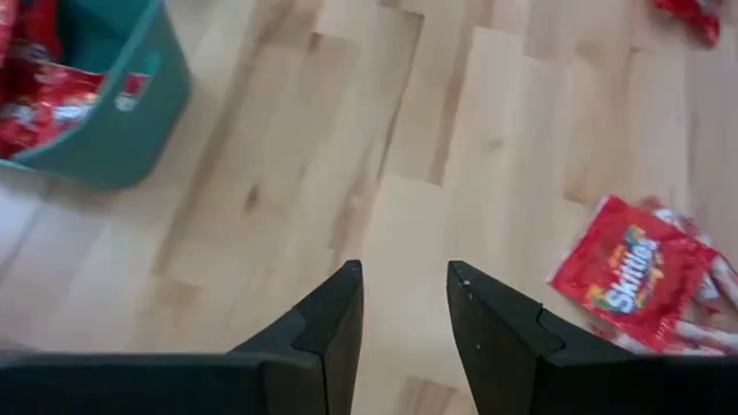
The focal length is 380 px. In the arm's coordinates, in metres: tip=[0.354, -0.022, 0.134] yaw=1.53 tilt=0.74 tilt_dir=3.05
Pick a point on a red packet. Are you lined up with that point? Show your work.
Red packet: pixel (633, 273)
Where the gripper would land, going straight down: (380, 323)
Gap right in the image ~ 0.163 m
Gap up in the image ~ 0.029 m
Image right, in the arm's axes = (cos(yaw), sin(yaw)) = (cos(1.53), sin(1.53)) = (0.041, 0.999)
Image up, in the arm's axes = (-sin(yaw), cos(yaw)) = (-0.999, 0.041)
Move = gap right * image right + gap up * image up = 0.163 * (0.041, 0.999) + 0.029 * (-0.999, 0.041) = (-0.022, 0.164) m
New position = tip + move = (0.354, -0.022) + (-0.022, 0.164) = (0.332, 0.142) m
Distance to move = sqrt((-0.022)**2 + 0.164**2) = 0.165 m
Lined up (within 0.02 m)? 0.165 >= 0.02, so no
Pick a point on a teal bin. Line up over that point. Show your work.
Teal bin: pixel (127, 137)
Where the gripper would land, going straight down: (380, 323)
Gap right in the image ~ -0.157 m
Gap up in the image ~ 0.104 m
Image right, in the arm's axes = (cos(yaw), sin(yaw)) = (cos(1.53), sin(1.53)) = (0.041, 0.999)
Image up, in the arm's axes = (-sin(yaw), cos(yaw)) = (-0.999, 0.041)
Move = gap right * image right + gap up * image up = -0.157 * (0.041, 0.999) + 0.104 * (-0.999, 0.041) = (-0.110, -0.153) m
New position = tip + move = (0.354, -0.022) + (-0.110, -0.153) = (0.244, -0.175) m
Distance to move = sqrt((-0.110)**2 + (-0.153)**2) = 0.188 m
Lined up before the move (within 0.02 m)? 0.188 >= 0.02, so no
